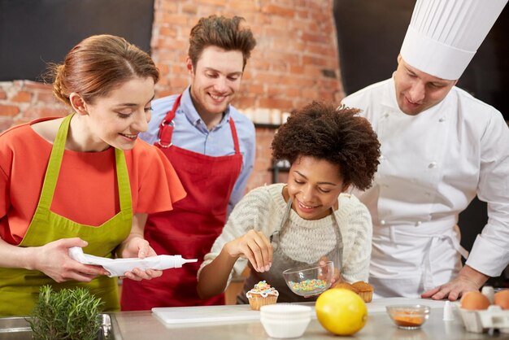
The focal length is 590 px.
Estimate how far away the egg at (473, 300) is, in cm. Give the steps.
Edges: (459, 302), (490, 302)
Physical span ≈ 6.8 cm
Span in pixels = 490 − 459 = 31 px
Distance from the camera = focal length × physical span ÷ span in pixels = 590 × 6.8 ÷ 31 = 129.4 cm
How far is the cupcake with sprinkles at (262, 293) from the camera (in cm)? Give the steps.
Edges: (248, 303), (277, 291)
Physical span ≈ 8.6 cm
Span in pixels = √((277 − 248)² + (303 − 291)²) = 31 px
Distance from the camera = focal length × physical span ÷ span in pixels = 590 × 8.6 ÷ 31 = 163.7 cm
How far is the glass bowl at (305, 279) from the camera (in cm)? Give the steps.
Edges: (286, 283), (334, 271)
Physical span ≈ 13.8 cm
Span in pixels = √((334 − 286)² + (283 − 271)²) = 49 px
Distance from the camera = focal length × physical span ÷ span in pixels = 590 × 13.8 ÷ 49 = 166.2 cm
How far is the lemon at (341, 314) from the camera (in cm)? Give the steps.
Edges: (315, 311), (367, 311)
Physical span ≈ 11.3 cm
Span in pixels = 367 − 315 = 52 px
Distance from the camera = focal length × physical span ÷ span in pixels = 590 × 11.3 ÷ 52 = 128.2 cm
